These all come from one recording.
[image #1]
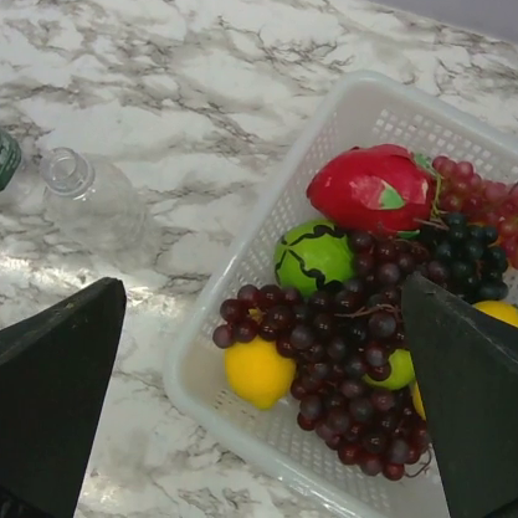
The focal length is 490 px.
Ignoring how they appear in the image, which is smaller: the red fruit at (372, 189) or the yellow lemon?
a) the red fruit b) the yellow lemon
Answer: b
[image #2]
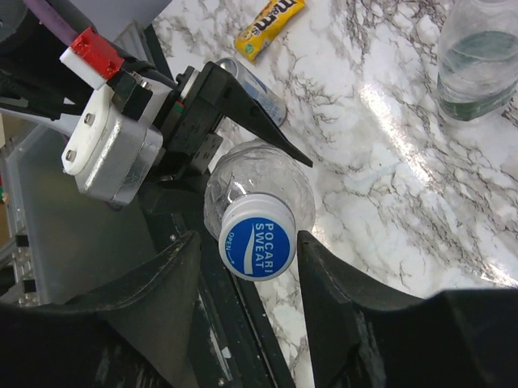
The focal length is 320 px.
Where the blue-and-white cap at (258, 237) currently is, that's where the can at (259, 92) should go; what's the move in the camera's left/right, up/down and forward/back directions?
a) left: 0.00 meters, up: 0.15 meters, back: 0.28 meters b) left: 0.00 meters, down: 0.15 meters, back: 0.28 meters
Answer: b
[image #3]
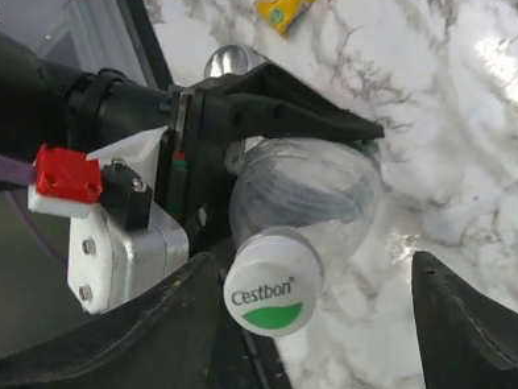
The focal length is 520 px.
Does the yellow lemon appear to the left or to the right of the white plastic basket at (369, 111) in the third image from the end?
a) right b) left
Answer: b
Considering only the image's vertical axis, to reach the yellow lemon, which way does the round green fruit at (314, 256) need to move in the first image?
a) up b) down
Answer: b
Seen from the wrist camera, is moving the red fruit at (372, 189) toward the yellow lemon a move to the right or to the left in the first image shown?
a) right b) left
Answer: b
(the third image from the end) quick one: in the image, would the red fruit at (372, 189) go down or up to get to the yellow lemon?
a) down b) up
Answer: a
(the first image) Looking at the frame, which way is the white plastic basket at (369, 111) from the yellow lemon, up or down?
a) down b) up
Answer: b
